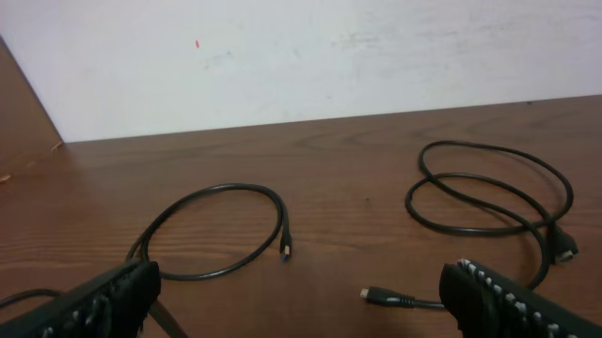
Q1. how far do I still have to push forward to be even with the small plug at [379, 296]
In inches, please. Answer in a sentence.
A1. Measured along the approach axis, the fingertips are short of the small plug at [379, 296] by 4.8 inches.

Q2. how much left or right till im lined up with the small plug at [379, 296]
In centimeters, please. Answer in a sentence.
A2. To line the gripper up with the small plug at [379, 296], it needs to move 6.8 centimeters to the right.

